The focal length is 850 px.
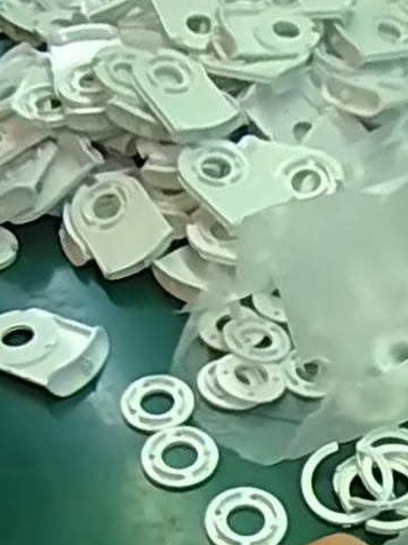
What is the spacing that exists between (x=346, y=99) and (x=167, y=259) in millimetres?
186

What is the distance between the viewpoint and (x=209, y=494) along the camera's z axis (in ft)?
1.54

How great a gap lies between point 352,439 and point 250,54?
339mm

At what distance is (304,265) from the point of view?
584 mm

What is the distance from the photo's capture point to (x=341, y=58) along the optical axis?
0.76 meters

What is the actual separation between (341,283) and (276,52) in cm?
21.4

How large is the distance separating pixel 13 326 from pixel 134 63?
223 mm

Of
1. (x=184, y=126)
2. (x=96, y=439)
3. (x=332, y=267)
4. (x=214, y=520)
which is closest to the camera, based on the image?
(x=214, y=520)

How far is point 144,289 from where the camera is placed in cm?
62.4

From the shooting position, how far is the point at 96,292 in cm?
63.5

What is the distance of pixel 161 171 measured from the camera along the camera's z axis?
650 mm

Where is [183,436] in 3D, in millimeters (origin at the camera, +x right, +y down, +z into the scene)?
(-12, 98, 503)

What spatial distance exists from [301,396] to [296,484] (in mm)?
70

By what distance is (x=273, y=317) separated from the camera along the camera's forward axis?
0.58 m

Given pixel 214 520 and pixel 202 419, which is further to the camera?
pixel 202 419

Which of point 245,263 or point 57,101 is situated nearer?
point 245,263

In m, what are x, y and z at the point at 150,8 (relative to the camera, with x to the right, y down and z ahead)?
(-0.046, -0.226, 0.792)

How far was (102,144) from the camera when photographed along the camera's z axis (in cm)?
69.0

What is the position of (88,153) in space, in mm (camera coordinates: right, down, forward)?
(-88, -89, 682)

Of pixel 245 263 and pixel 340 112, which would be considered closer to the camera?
pixel 245 263

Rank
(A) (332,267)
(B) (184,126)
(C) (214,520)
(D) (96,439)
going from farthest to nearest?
(B) (184,126)
(A) (332,267)
(D) (96,439)
(C) (214,520)

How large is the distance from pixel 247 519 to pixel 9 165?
1.207 ft

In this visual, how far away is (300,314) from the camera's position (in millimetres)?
604
